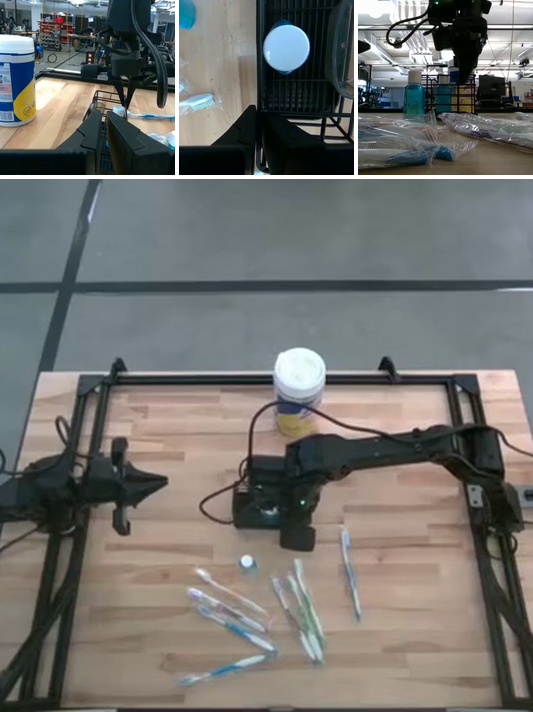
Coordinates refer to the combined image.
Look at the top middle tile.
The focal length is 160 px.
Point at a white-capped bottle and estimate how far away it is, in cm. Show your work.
Position in the image: (286, 46)
Edge pixels: (273, 67), (299, 28)
Apparent span = √((299 - 273)² + (67 - 28)²) = 47 px
True span ≈ 2.2 cm
Distance from the camera = focal length × true span / apparent span = 160 × 2.2 / 47 = 7.5 cm
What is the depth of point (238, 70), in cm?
18.8
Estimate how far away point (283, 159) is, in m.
0.061
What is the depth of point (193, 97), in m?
0.201
